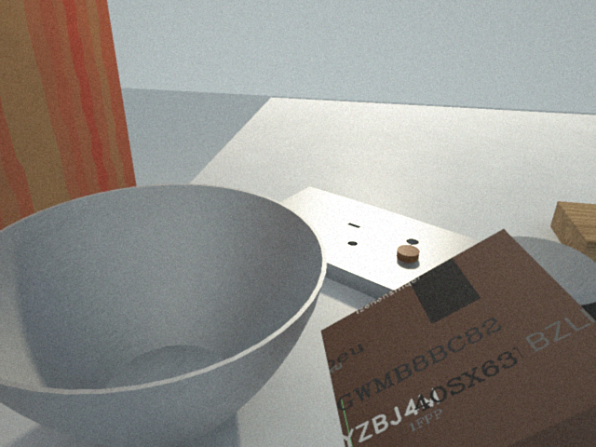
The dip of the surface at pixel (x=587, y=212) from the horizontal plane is 0°.
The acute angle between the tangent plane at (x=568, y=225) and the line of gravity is 1°.
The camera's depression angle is 28°.
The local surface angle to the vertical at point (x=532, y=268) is 57°.
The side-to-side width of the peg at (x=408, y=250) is 18mm.
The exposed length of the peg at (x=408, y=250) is 6mm.
